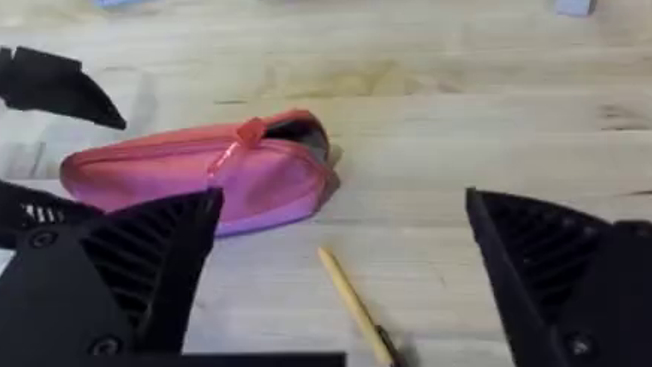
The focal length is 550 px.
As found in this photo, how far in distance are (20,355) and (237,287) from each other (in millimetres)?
367

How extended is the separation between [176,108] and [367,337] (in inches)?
12.64

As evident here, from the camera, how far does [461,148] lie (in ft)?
1.580

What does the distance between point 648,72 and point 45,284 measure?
1.654ft

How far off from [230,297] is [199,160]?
120mm

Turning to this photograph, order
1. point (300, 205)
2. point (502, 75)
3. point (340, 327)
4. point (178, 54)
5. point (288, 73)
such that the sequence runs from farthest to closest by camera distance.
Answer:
point (178, 54), point (288, 73), point (502, 75), point (300, 205), point (340, 327)

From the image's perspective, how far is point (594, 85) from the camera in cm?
47.7

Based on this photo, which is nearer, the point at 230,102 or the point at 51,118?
the point at 230,102

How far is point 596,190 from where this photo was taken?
435 millimetres

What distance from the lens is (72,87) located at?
47.2cm

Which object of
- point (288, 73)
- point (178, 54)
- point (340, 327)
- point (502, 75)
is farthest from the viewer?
point (178, 54)

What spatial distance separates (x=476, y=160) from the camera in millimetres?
473

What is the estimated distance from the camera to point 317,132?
1.522 ft

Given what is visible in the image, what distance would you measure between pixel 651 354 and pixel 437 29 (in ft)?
1.598

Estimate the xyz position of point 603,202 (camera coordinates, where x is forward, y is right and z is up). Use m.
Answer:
(0.429, 0.220, -0.015)

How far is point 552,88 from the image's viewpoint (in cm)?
48.6

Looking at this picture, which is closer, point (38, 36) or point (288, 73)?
point (288, 73)

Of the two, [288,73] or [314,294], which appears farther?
[288,73]

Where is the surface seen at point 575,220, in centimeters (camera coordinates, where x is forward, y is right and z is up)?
(14.8, 6.8, -1.0)

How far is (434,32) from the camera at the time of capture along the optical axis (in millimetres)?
549

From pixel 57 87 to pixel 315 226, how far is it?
0.249 meters

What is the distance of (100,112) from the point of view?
0.495 meters

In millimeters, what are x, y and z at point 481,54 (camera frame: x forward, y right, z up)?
(522, 151, 126)
